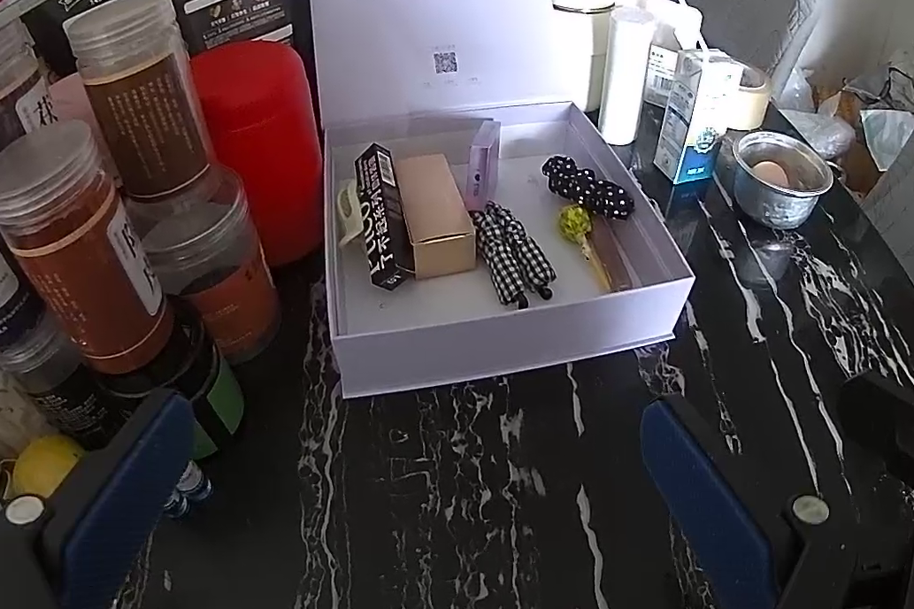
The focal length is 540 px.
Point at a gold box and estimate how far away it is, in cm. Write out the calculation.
Position in the image: (438, 218)
Edges: (404, 220), (465, 208)
Span in pixels = sqrt((465 - 404)^2 + (220 - 208)^2) = 62 px
Actual span: about 4.4 cm
Depth = focal length * actual span / span in pixels = 540 * 4.4 / 62 = 38.3 cm
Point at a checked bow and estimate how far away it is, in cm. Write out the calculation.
Position in the image: (509, 253)
Edges: (486, 263), (537, 243)
Span in pixels = sqrt((537 - 486)^2 + (263 - 243)^2) = 55 px
Actual span: about 3.9 cm
Depth = focal length * actual span / span in pixels = 540 * 3.9 / 55 = 38.3 cm
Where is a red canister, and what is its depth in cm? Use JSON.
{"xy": [261, 134], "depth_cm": 33.4}
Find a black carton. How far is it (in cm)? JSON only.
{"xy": [385, 218], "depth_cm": 37.3}
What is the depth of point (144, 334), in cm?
24.4
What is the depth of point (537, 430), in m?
0.300
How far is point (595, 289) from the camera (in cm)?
37.2
